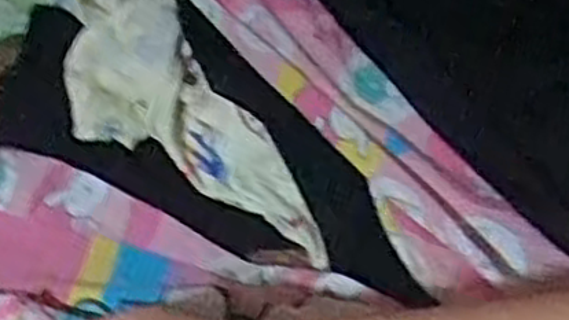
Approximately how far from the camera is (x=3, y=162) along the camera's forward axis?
0.598m

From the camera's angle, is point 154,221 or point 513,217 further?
point 154,221

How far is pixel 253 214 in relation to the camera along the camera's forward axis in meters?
0.584

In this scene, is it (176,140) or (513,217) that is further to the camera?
(176,140)

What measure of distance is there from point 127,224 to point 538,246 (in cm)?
25.4

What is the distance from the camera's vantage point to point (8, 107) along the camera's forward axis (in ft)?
2.054

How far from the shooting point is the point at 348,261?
548 millimetres

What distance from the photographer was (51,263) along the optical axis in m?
0.568

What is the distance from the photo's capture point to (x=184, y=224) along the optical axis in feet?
1.942

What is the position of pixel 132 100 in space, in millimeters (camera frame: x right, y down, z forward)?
(-96, -38, 596)

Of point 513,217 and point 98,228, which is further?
point 98,228

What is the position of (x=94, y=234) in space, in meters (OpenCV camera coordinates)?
(-0.117, 0.045, 0.584)

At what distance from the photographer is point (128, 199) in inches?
23.40

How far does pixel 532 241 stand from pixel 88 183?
279 millimetres

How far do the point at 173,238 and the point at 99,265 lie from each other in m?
0.047

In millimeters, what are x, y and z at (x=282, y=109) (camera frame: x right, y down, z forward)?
(-1, -30, 553)

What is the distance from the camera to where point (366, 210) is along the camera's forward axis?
52.9 centimetres

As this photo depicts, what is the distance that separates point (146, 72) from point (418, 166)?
0.190 m

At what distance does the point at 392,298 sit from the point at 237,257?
10.5 centimetres

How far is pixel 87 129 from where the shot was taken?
60.0cm

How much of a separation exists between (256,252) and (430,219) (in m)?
0.134
